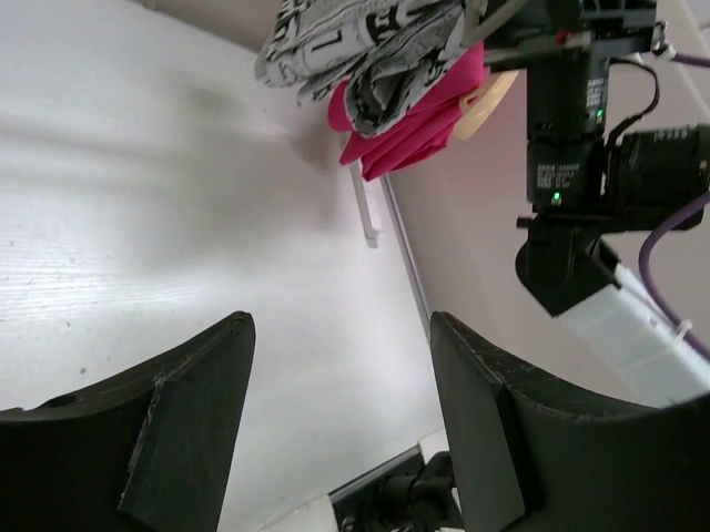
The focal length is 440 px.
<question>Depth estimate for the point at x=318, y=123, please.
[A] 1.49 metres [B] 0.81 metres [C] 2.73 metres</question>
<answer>[B]</answer>
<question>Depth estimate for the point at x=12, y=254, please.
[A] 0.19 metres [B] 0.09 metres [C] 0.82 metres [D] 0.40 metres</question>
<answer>[D]</answer>
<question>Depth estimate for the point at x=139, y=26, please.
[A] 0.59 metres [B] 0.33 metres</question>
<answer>[A]</answer>
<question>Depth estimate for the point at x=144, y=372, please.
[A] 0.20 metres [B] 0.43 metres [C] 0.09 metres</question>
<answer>[C]</answer>
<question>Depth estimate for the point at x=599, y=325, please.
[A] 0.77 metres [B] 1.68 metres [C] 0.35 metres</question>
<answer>[C]</answer>
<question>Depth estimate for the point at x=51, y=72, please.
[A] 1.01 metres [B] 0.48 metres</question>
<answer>[B]</answer>
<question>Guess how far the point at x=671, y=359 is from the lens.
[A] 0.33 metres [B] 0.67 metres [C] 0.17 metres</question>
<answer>[A]</answer>
